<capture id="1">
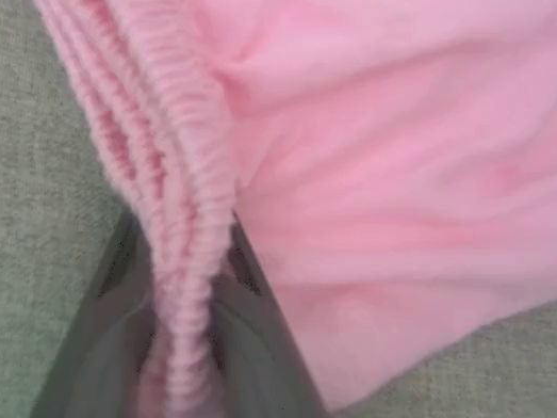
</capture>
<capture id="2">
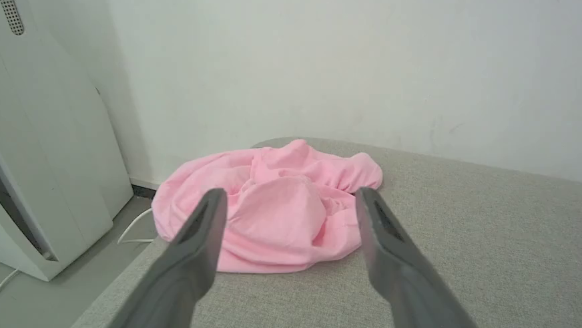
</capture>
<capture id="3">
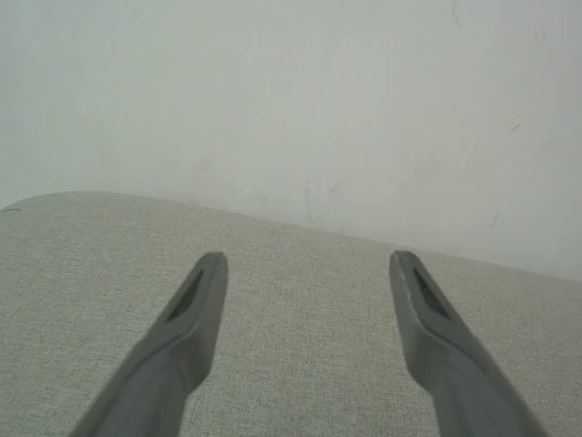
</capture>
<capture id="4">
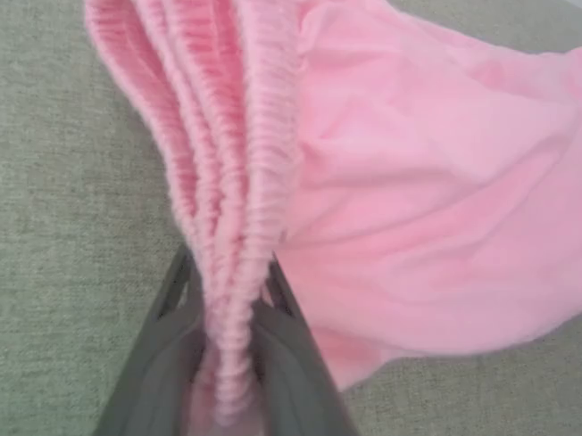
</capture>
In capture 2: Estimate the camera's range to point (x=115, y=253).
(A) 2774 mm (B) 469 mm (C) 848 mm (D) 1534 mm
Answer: C
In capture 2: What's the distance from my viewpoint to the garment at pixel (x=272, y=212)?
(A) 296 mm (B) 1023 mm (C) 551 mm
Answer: A
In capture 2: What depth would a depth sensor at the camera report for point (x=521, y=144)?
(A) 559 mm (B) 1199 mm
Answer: A
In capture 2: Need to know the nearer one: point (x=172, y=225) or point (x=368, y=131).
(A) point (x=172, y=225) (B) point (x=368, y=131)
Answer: A
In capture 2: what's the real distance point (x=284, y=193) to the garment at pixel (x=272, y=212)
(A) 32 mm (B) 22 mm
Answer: B
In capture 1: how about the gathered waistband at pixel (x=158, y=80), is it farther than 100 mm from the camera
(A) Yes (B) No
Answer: B
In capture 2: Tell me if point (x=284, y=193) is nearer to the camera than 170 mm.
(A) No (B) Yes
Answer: A
